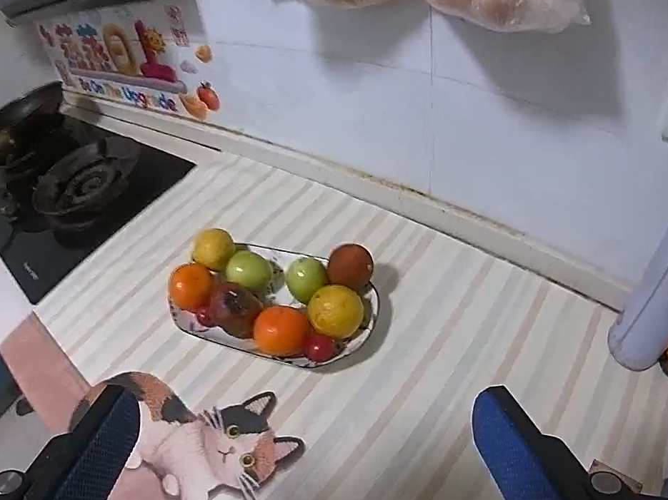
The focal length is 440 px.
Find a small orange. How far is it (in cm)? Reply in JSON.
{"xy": [281, 332], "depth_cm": 47.8}
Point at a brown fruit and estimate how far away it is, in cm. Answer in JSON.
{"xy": [349, 267], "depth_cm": 50.6}
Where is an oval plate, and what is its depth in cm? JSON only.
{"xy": [361, 335], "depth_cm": 49.9}
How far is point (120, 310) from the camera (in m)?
0.61
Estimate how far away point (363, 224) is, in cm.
64.7
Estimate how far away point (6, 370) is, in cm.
133.4
